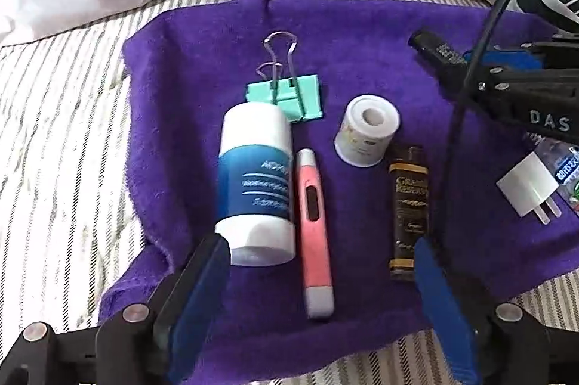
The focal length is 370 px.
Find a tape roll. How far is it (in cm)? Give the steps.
Location: (369, 124)
Opposite edges: (348, 163), (382, 98)
Size in the image = √((382 − 348)² + (163 − 98)²) = 73 px
Actual size ≈ 4.2 cm
Depth = focal length × actual size / size in the image = 370 × 4.2 / 73 = 21.3 cm
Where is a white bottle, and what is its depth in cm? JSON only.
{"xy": [256, 223], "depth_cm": 14.8}
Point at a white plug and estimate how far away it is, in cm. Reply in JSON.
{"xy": [528, 186], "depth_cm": 19.2}
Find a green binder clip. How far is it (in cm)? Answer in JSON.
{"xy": [296, 95], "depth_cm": 21.2}
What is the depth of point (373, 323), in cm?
13.5
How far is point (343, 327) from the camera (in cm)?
13.3
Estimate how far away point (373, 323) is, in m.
0.134
